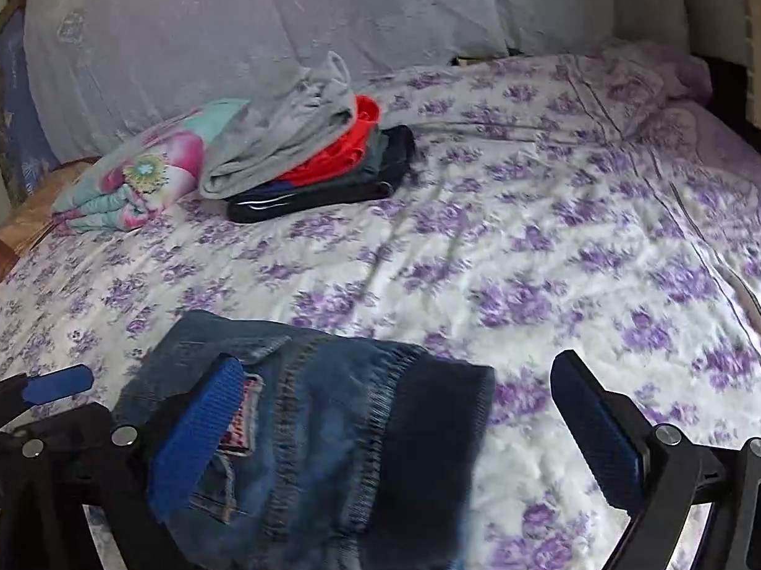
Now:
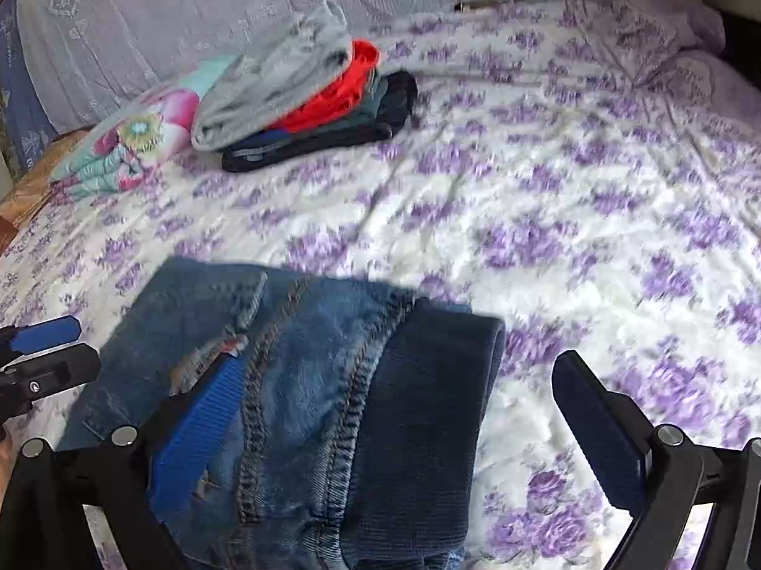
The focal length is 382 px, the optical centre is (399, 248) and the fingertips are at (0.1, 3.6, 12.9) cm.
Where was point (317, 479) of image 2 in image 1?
[340, 502]
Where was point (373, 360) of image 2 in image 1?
[387, 405]
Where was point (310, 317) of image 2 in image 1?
[330, 369]
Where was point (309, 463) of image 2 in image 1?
[333, 490]
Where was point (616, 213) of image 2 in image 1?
[601, 272]
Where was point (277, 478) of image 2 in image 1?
[305, 502]
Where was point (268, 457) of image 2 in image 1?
[299, 487]
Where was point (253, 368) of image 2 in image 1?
[282, 413]
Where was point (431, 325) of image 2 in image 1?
[434, 370]
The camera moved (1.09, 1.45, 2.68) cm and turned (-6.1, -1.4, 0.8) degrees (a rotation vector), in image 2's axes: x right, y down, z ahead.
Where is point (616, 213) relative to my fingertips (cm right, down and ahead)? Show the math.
Match in image 1: (601, 272)
Lens distortion: too large to triangulate
Estimated depth ≈ 27.3 cm
Right of the camera ≈ 17.6 cm
Down from the camera ≈ -2.8 cm
Offset = (right, down, depth) − fingertips = (17.6, -2.8, 27.3) − (0.1, 3.6, 12.9) = (17.5, -6.4, 14.4) cm
Would the fingertips close on that exact spot? no
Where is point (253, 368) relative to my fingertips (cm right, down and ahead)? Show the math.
Match in image 1: (282, 413)
Lens distortion: significant, but it mostly cancels in the depth
Corrected for the turn = (282, 413) rotated by (6.1, 1.4, -0.8) degrees = (298, 367)
Parallax in x = 298 − 253 = 45 px
Pixels from centre = 298 − 399 = -101 px
Depth = (focal length × move right − pixels from centre × move ahead) ÷ parallax = (382 × 1.09 − (-101) × 2.68) ÷ 45 = (416.38 − (-270.68)) ÷ 45 = 687.06 ÷ 45 = 15.3 cm
Right of the camera ≈ -6.4 cm
Down from the camera ≈ 5.3 cm
Offset = (right, down, depth) − fingertips = (-6.4, 5.3, 15.3) − (0.1, 3.6, 12.9) = (-6.5, 1.7, 2.4) cm
Would the fingertips close on that exact spot? no
